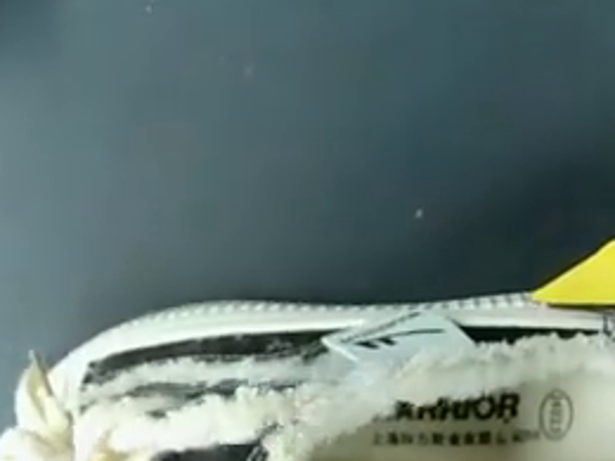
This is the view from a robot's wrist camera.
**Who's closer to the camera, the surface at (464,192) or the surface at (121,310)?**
The surface at (464,192).

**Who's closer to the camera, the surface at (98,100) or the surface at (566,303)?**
The surface at (566,303).

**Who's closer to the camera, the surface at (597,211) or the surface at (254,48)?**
The surface at (597,211).

